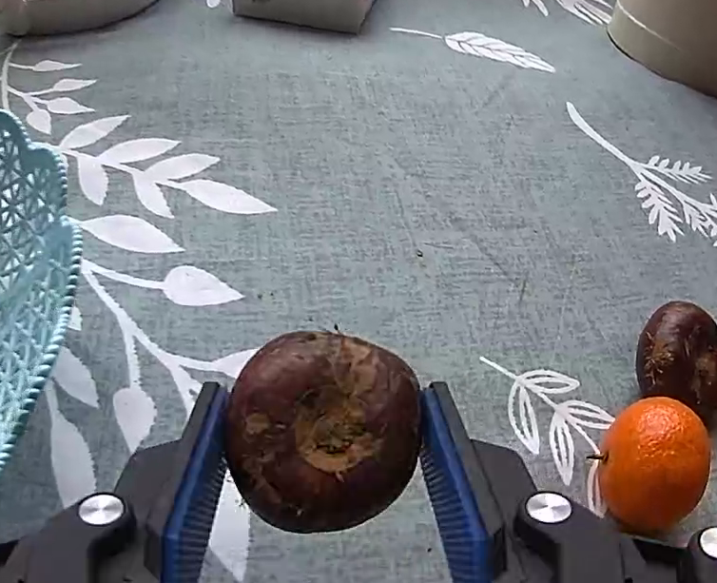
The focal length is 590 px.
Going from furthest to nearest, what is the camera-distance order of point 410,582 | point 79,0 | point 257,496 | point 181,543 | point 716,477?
point 79,0 → point 716,477 → point 410,582 → point 257,496 → point 181,543

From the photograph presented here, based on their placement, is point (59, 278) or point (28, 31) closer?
point (59, 278)

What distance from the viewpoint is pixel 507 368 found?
19.9 centimetres

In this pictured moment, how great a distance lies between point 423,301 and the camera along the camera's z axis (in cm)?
21.5

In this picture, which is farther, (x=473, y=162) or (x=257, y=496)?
(x=473, y=162)

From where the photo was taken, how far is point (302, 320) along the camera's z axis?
8.02 inches

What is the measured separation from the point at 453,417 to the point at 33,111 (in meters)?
0.274

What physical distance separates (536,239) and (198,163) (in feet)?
0.504

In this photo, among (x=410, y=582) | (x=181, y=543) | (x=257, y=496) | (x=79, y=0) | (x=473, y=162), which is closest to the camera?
(x=181, y=543)

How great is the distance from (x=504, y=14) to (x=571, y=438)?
0.358 meters

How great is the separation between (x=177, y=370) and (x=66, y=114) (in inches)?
6.71

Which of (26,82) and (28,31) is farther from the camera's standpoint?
(28,31)

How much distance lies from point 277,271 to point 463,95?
0.537 feet

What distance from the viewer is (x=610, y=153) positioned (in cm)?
29.2

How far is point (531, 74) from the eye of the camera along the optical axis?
33.7cm

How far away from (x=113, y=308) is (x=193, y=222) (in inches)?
2.02

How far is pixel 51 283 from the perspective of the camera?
0.509 ft

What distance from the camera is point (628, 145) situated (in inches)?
11.77

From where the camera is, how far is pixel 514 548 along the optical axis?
0.076 meters

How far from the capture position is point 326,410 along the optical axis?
0.351 feet

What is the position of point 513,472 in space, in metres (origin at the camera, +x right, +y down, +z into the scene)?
(0.026, 0.030, 0.092)

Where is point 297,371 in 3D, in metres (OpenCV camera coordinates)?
(-0.011, 0.015, 0.109)

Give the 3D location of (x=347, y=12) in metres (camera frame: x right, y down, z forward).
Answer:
(-0.005, -0.180, 0.349)
